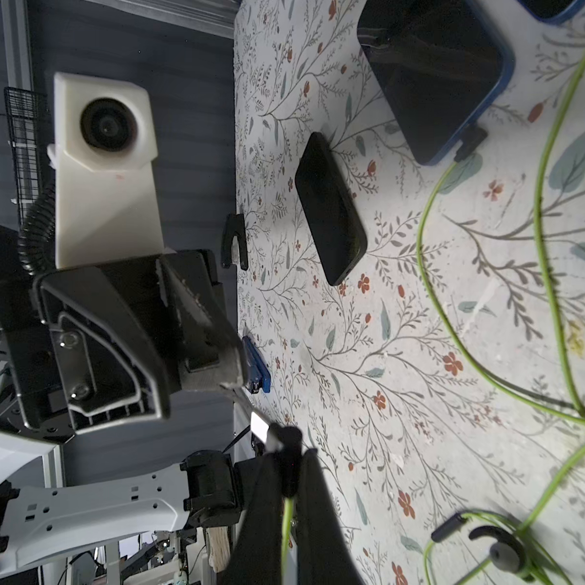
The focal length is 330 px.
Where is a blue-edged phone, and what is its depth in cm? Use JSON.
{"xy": [440, 57], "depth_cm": 20.2}
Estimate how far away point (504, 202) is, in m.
0.177
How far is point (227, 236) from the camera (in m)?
0.627
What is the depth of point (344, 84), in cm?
30.9
